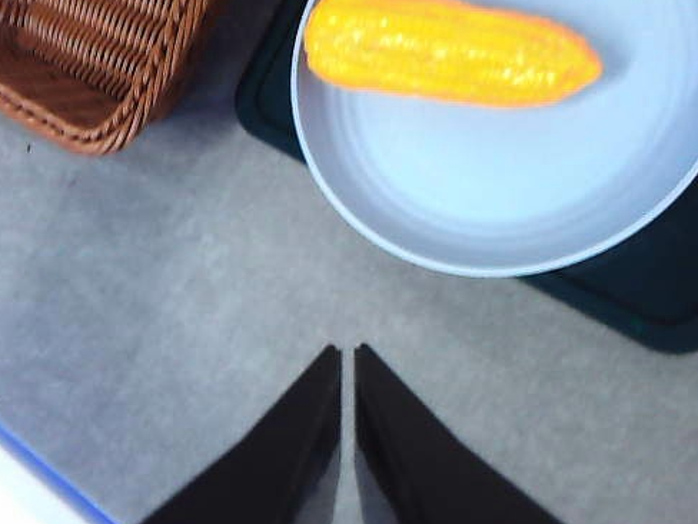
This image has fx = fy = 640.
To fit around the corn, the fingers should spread four centimetres.
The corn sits thirty centimetres from the camera.
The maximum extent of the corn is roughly thirteen centimetres.
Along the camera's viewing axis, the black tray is twenty-eight centimetres out.
